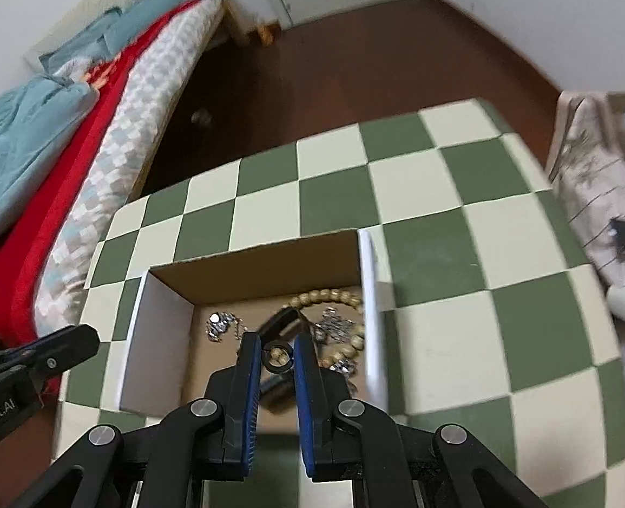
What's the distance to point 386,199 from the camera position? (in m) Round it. Roughly 0.30 metres
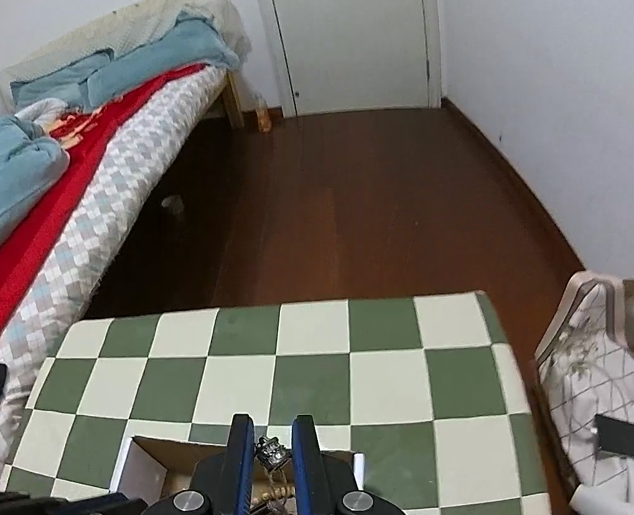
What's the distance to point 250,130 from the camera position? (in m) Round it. Roughly 2.07 metres
